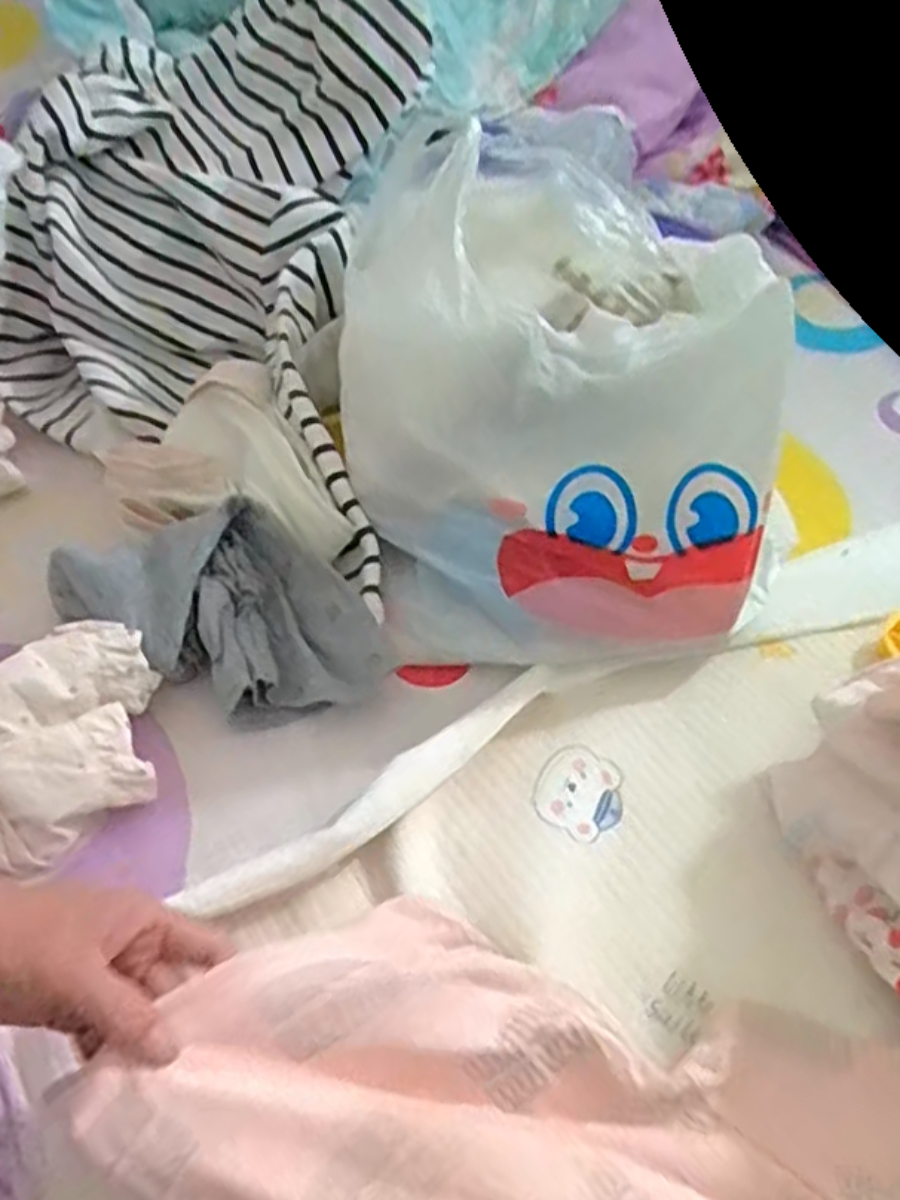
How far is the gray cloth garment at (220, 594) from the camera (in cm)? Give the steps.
Edges: (72, 547), (348, 703)
Actual size ≈ 20.5 cm
Size in pixels = √((348 − 72)² + (703 − 547)²) = 317 px
Focal length ≈ 910 px
Distance = focal length × actual size / size in pixels = 910 × 20.5 / 317 = 58.8 cm
